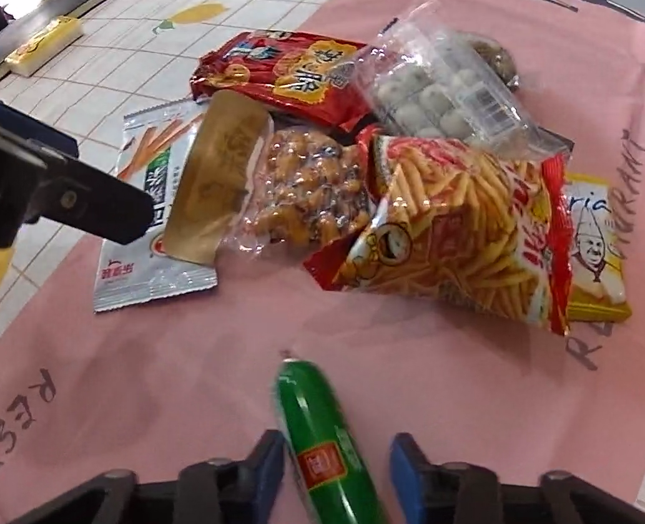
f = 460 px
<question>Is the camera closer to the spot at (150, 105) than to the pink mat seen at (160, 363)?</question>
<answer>No.</answer>
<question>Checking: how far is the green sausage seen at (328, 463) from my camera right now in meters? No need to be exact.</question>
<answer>0.13</answer>
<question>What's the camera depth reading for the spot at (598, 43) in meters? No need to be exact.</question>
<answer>0.30</answer>
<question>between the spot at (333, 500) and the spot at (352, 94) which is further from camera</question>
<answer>spot at (352, 94)</answer>
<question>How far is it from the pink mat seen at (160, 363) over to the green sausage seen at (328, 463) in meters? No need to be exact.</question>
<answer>0.09</answer>
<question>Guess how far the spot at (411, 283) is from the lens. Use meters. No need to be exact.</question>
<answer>0.17</answer>
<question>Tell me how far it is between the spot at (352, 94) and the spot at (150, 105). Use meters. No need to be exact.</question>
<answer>0.15</answer>
